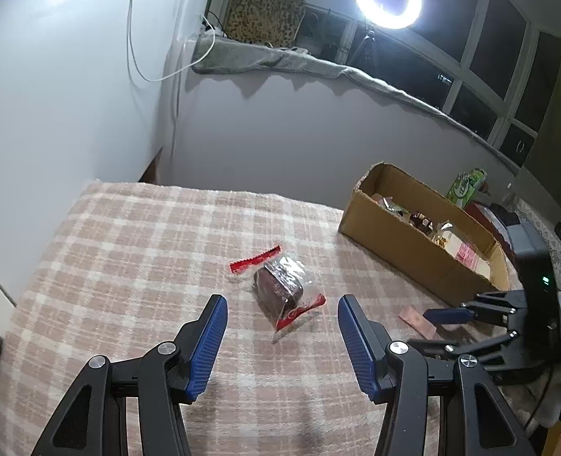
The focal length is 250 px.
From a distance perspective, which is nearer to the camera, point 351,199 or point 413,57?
point 351,199

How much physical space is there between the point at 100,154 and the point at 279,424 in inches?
16.23

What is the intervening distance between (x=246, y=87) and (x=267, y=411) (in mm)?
681

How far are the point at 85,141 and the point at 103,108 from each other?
6.6cm

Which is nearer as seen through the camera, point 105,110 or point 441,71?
point 105,110

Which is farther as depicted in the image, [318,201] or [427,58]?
[427,58]

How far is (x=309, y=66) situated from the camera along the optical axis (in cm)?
56.1

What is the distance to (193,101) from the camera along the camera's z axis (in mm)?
594

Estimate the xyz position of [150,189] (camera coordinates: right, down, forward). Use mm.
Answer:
(-164, -50, 284)

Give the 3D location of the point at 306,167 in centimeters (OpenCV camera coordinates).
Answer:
(8.1, -19.1, 77.0)

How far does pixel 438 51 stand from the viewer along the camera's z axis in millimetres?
1075

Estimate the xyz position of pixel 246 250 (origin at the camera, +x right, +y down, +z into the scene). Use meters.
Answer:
(-0.035, 0.023, 0.253)

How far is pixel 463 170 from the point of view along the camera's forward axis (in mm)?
825

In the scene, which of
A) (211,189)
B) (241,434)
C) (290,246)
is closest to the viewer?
(241,434)

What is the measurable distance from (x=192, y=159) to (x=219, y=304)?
68.7 centimetres

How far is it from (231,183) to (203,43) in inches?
17.37

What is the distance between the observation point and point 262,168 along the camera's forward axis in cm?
75.4

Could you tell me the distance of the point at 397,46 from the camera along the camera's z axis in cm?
108.9

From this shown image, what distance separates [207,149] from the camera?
0.693m

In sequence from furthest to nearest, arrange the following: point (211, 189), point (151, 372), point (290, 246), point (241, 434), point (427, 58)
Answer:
point (427, 58)
point (211, 189)
point (290, 246)
point (241, 434)
point (151, 372)

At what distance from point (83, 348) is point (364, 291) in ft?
0.882

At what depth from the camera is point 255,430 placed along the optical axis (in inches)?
4.92

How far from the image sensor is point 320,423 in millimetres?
136
